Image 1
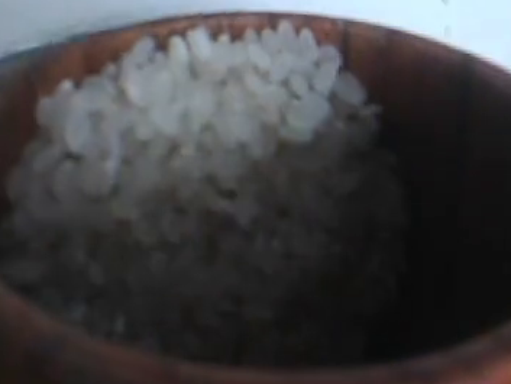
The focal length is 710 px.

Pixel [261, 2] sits 26.3 centimeters from the camera.
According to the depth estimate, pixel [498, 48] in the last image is 28.1 centimeters from the camera.
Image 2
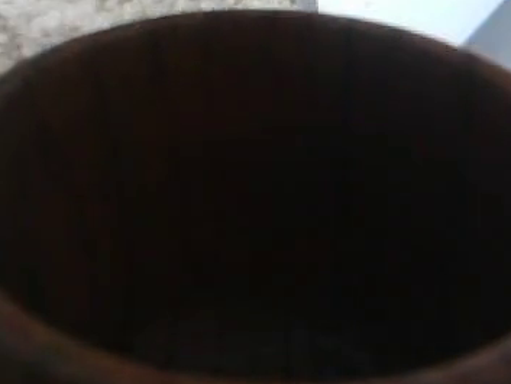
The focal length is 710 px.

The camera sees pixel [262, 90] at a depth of 10.9 centimeters.
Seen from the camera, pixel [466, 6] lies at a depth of 43.1 centimeters.
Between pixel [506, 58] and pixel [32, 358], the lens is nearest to pixel [32, 358].
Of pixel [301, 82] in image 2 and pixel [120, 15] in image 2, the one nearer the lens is pixel [301, 82] in image 2.
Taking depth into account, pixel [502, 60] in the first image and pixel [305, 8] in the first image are 8.2 centimeters apart.
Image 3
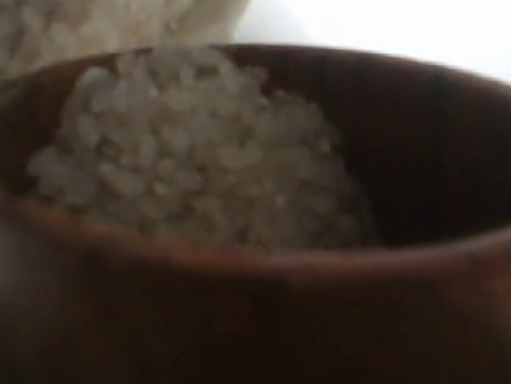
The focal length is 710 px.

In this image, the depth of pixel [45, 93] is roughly 9.7 centimeters.
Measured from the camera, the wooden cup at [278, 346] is 5.7 centimeters away.
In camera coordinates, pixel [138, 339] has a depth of 5.8 centimeters.
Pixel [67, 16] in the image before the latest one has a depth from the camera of 17.5 centimeters.
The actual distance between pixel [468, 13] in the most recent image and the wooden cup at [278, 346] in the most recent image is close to 28.7 centimeters.
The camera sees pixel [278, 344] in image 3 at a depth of 5.7 centimeters.
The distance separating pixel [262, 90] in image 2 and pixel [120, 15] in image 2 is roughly 8.9 centimeters.
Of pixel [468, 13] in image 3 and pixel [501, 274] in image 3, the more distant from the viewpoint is pixel [468, 13] in image 3.
